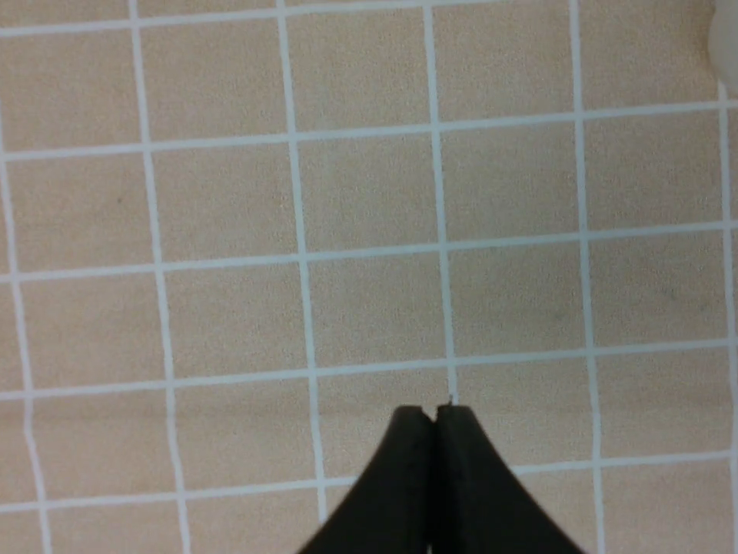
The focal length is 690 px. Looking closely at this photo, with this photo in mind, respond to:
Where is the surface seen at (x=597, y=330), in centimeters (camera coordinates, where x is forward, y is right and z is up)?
(22.7, 7.6, -1.8)

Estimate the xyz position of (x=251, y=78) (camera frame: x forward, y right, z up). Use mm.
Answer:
(226, -37, 63)

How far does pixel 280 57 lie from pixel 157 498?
5.96 inches

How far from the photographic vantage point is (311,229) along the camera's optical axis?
0.229 meters

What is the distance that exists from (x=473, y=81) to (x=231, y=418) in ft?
0.448

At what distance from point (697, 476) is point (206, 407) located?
0.549 feet

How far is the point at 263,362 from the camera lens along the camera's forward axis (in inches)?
9.19

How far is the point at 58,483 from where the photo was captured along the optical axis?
9.47 inches

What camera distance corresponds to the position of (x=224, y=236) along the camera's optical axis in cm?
23.1

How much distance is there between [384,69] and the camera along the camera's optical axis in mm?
224

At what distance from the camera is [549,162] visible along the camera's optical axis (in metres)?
0.223

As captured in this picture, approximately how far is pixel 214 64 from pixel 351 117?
0.046m

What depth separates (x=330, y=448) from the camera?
0.770 ft

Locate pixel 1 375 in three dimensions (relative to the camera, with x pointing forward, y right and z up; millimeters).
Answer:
(238, -120, -32)

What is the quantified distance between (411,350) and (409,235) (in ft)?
0.126

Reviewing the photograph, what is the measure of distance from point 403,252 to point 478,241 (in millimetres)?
25

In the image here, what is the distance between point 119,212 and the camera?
0.761 ft

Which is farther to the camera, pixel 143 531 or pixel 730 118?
pixel 143 531

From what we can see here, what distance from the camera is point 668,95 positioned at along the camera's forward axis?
8.65 inches
